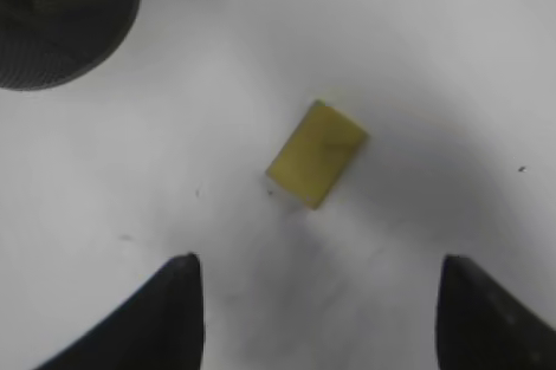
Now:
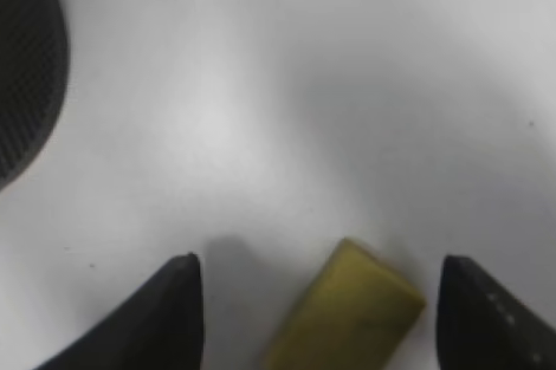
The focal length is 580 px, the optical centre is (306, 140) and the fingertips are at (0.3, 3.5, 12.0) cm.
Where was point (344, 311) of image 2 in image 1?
[315, 139]
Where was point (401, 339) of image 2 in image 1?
[352, 158]
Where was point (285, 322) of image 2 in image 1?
[278, 154]
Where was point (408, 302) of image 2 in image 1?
[356, 132]
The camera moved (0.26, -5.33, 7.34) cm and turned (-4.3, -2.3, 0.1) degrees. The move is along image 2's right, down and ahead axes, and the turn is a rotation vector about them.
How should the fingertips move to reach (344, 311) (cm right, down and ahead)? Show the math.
Same point in image 1: (315, 139)
Lens distortion: small
Corrected for the turn = (315, 139) rotated by (4.3, 2.3, -0.1) degrees = (338, 95)
Shift in y = 95 − 311 = -216 px
Pixels from centre = 95 − 140 = -45 px
Depth = (focal length × move down − pixels from centre × move ahead) ÷ shift = (580 × (-5.33) − (-45) × 7.34) ÷ (-216) = (-3091.4 − (-330.3)) ÷ (-216) = -2761.1 ÷ (-216) = 12.8 cm
Right of the camera = (x − centre x) × depth ÷ focal length = (344 − 306) × 12.8 ÷ 580 = 0.8 cm
Down from the camera = (y − centre y) × depth ÷ focal length = (311 − 140) × 12.8 ÷ 580 = 3.8 cm
From the fingertips = (right, down, depth) − fingertips = (0.8, 3.8, 12.8) − (0.3, 3.5, 12.0) = (0.5, 0.3, 0.8) cm
Is that point where the fingertips would close? maybe
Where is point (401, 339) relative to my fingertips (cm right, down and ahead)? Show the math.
Same point in image 1: (352, 158)
Lens distortion: small
Corrected for the turn = (352, 158) rotated by (4.3, 2.3, -0.1) degrees = (376, 114)
Shift in y = 114 − 339 = -225 px
Pixels from centre = 114 − 140 = -26 px
Depth = (focal length × move down − pixels from centre × move ahead) ÷ shift = (580 × (-5.33) − (-26) × 7.34) ÷ (-225) = (-3091.4 − (-190.84)) ÷ (-225) = -2900.56 ÷ (-225) = 12.9 cm
Right of the camera = (x − centre x) × depth ÷ focal length = (401 − 306) × 12.9 ÷ 580 = 2.1 cm
Down from the camera = (y − centre y) × depth ÷ focal length = (339 − 140) × 12.9 ÷ 580 = 4.4 cm
From the fingertips = (right, down, depth) − fingertips = (2.1, 4.4, 12.9) − (0.3, 3.5, 12.0) = (1.8, 0.9, 0.9) cm
Is that point where the fingertips would close? maybe
